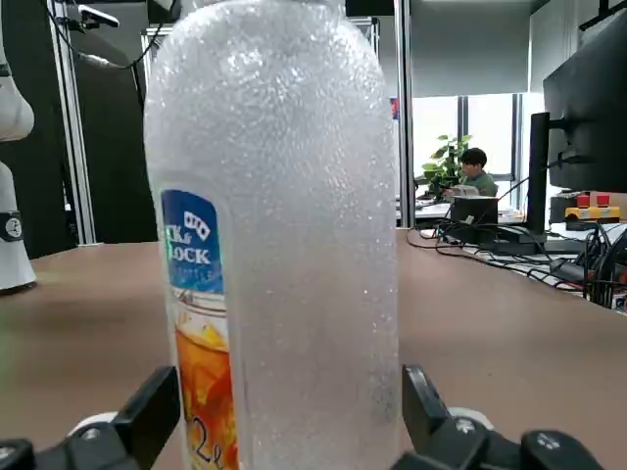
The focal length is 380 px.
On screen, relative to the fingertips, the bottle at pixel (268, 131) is higher.
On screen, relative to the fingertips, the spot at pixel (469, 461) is lower.
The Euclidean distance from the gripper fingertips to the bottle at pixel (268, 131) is 9.8cm.
